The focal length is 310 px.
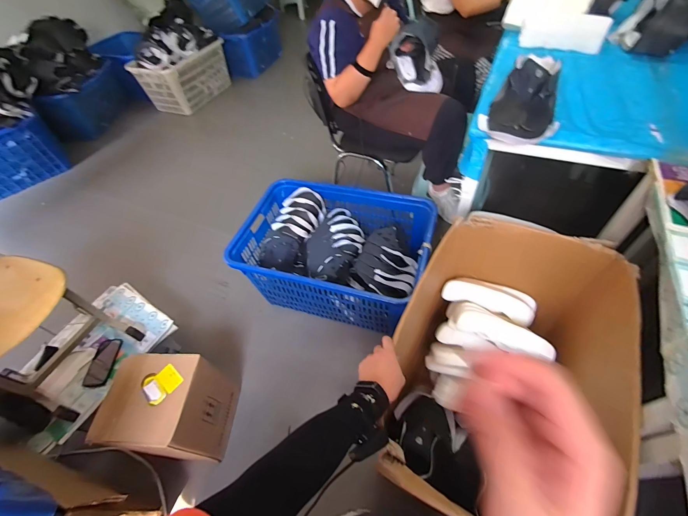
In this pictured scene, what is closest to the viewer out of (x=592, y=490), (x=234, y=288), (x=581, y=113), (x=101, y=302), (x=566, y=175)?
(x=592, y=490)

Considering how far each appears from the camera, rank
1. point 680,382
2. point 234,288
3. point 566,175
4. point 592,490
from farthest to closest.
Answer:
point 566,175
point 234,288
point 680,382
point 592,490

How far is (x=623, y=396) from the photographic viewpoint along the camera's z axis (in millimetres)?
619

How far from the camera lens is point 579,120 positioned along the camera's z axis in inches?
33.84

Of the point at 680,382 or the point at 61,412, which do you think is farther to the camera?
the point at 61,412

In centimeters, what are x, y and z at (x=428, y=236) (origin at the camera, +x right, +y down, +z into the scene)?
(31.2, -8.2, 115.5)

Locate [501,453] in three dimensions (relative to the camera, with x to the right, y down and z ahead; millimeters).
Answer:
(86, 106, 170)

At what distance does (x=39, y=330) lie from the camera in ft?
3.797

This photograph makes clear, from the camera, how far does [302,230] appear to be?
1.312 metres

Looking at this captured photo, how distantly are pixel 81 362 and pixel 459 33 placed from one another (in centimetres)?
243.0

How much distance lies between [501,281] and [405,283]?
1.063 feet

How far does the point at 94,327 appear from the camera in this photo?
1.179 m

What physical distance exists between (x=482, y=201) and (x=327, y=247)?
871 millimetres

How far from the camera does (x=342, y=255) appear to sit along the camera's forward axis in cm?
125.3

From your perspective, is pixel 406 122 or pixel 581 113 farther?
pixel 406 122

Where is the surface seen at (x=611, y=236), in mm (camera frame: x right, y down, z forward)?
(739, -60, 862)

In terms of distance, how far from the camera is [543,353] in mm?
874

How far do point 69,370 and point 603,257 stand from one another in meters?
1.732

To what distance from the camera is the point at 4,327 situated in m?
0.834

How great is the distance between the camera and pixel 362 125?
1.349 meters

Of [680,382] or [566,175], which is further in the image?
[566,175]

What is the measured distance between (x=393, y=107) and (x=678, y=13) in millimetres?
885

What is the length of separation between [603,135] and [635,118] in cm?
13.4
